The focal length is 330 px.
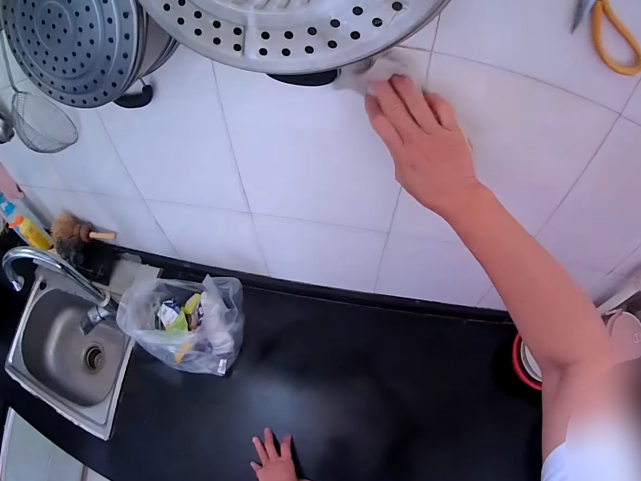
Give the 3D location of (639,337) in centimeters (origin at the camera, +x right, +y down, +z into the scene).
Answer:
(69.8, 21.3, 45.6)

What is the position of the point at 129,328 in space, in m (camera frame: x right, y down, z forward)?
(-0.422, 0.189, 0.628)

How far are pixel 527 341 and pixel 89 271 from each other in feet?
3.188

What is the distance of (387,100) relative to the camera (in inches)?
12.28

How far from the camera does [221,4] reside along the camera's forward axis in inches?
7.54

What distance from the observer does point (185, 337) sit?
2.120 ft

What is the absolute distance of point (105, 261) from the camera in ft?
2.640

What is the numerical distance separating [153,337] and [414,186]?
0.600 m

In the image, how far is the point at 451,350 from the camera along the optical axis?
736mm

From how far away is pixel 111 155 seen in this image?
1.794ft

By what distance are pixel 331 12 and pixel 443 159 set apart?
191mm

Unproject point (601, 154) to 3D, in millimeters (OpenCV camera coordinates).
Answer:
(546, -176, 466)

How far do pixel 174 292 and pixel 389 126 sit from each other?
0.656m

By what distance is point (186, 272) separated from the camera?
2.769ft

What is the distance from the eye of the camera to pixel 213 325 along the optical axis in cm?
67.1

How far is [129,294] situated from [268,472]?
0.486m

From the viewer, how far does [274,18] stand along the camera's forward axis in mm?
197
